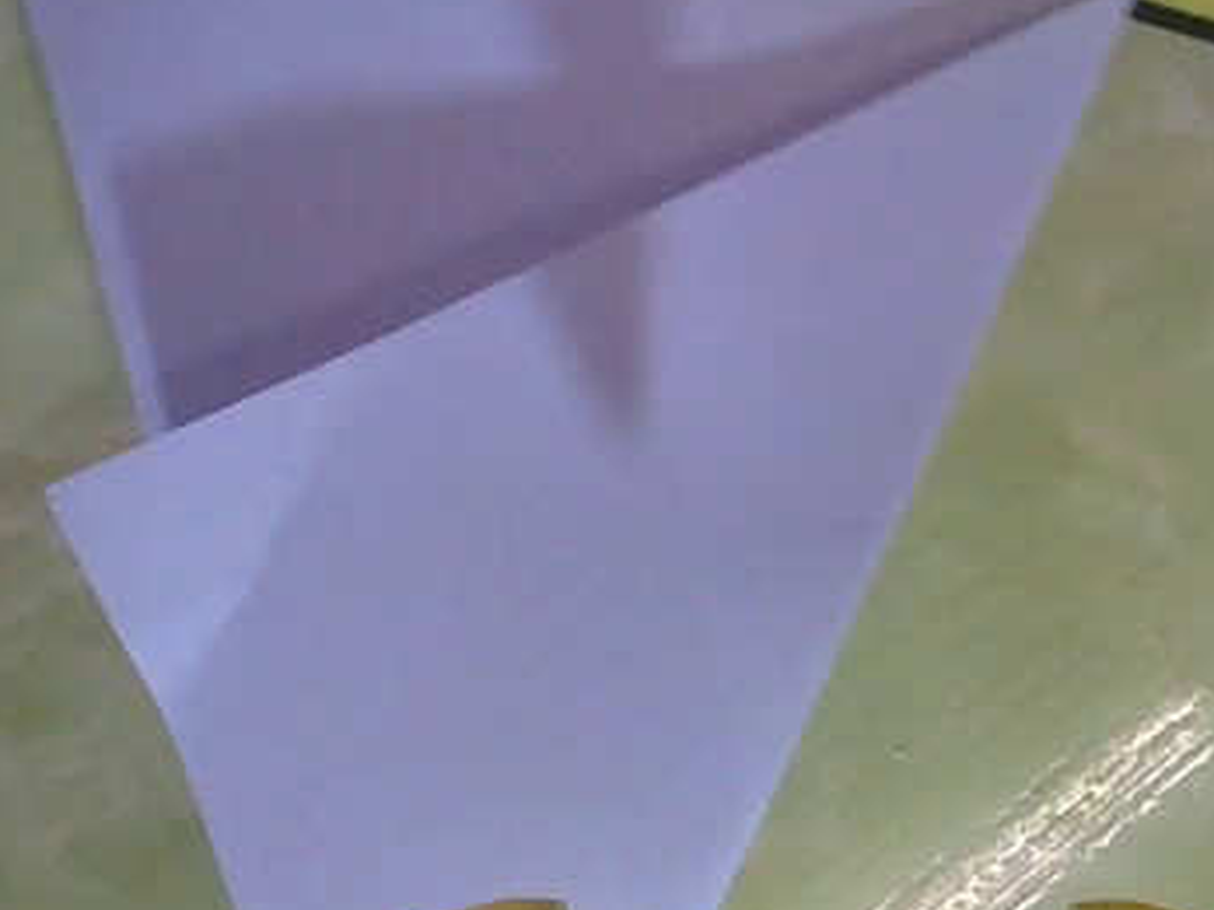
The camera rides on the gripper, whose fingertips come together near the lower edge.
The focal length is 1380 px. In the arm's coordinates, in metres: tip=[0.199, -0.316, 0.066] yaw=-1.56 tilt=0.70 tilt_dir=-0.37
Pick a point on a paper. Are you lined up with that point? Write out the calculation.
Paper: pixel (470, 26)
Where the gripper would land, going straight down: (669, 796)
Error right in the image ~ -0.024 m
Error up in the image ~ 0.075 m
Image right, in the arm's axes = (cos(yaw), sin(yaw)) = (cos(-1.56), sin(-1.56)) = (0.011, -1.000)
Image up, in the arm's axes = (-sin(yaw), cos(yaw)) = (1.000, 0.011)
Move = error right * image right + error up * image up = -0.024 * (0.011, -1.000) + 0.075 * (1.000, 0.011) = (0.075, 0.025) m
New position = tip + move = (0.199, -0.316) + (0.075, 0.025) = (0.274, -0.291) m
Distance to move = sqrt(0.075**2 + 0.025**2) = 0.079 m
Lined up (within 0.02 m)? 0.079 >= 0.02, so no
